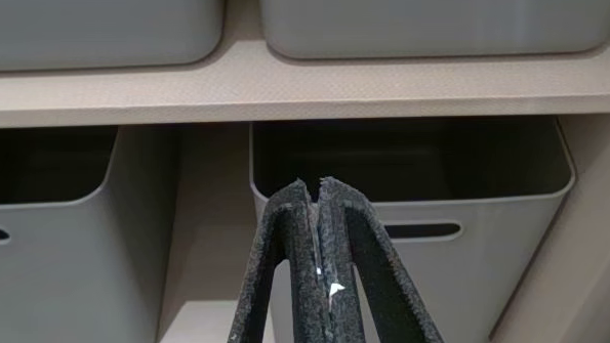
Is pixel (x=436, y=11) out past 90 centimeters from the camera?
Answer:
no
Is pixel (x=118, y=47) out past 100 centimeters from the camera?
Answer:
no
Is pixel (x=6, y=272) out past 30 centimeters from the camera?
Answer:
yes
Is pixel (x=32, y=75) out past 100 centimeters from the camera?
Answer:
no
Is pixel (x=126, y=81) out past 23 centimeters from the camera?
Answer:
yes
